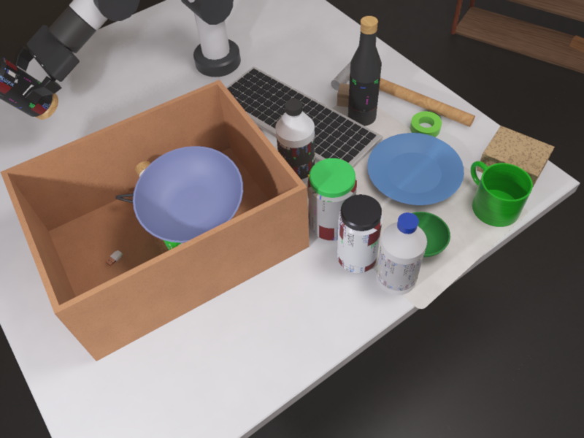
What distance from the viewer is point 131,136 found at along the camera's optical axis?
3.233ft

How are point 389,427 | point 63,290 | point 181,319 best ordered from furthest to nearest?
point 389,427
point 181,319
point 63,290

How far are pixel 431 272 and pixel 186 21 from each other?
2.950 feet

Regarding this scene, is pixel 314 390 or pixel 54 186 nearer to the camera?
pixel 54 186

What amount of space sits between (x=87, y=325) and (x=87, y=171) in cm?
30.7

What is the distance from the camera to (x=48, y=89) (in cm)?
100.8

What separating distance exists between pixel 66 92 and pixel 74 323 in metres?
0.68

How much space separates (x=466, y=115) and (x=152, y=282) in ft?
2.33

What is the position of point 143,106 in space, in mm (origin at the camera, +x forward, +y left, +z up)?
(1229, 328, 247)

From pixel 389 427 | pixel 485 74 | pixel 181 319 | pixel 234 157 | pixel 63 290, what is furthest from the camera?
pixel 485 74

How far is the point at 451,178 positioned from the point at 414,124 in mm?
149

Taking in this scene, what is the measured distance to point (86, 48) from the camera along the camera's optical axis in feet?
4.46

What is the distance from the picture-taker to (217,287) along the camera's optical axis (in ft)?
3.03

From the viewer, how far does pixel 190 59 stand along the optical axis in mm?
1318

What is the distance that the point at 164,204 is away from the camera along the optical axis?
94.4 cm

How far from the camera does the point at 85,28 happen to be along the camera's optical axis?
3.334ft

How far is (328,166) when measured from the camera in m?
0.92

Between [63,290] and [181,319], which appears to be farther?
[181,319]

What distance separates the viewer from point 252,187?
1076 mm

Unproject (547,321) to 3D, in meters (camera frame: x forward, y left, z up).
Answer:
(1.641, -0.751, -0.302)

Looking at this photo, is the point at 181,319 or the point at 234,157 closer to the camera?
the point at 181,319

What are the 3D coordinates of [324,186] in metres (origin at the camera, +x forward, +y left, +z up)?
(0.895, -0.052, 0.052)

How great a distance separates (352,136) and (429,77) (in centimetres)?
26.5
